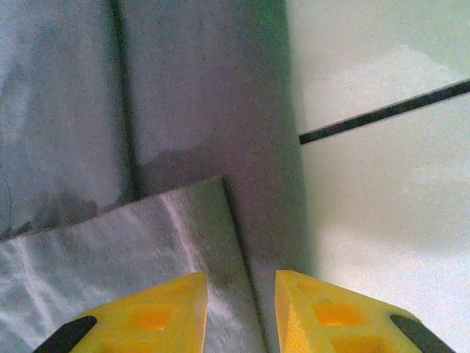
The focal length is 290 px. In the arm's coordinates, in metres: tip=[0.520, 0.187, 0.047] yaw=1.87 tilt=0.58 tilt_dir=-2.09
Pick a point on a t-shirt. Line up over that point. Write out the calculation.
T-shirt: at (198, 95)
Where the gripper would land: (274, 254)
Error right in the image ≈ -0.038 m
Error up in the image ≈ 0.073 m
Image right, in the arm's axes = (cos(yaw), sin(yaw)) = (cos(1.87), sin(1.87)) = (-0.295, 0.956)
Image up, in the arm's axes = (-sin(yaw), cos(yaw)) = (-0.956, -0.295)
Move = error right × image right + error up × image up = -0.038 × (-0.295, 0.956) + 0.073 × (-0.956, -0.295) = (-0.059, -0.058) m
Goal = tip + move = (0.520, 0.187) + (-0.059, -0.058) = (0.461, 0.129) m
Length of the move = √((-0.059)² + (-0.058)²) = 0.083 m
Lined up to begin with (within 0.02 m)? 0.083 ≥ 0.02, so no
